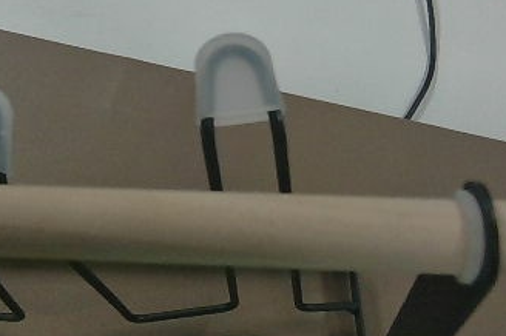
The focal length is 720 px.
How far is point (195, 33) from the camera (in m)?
0.516
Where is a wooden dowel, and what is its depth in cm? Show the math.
Position in the image: (130, 224)
Edge pixels: (94, 260), (97, 188)
Size in the image = sqrt((97 - 94)**2 + (260 - 188)**2) = 72 px
Real size ~ 1.4 cm
Depth = focal length * real size / size in the image = 720 * 1.4 / 72 = 14.0 cm
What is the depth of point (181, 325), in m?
0.300
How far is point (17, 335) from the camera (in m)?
0.302
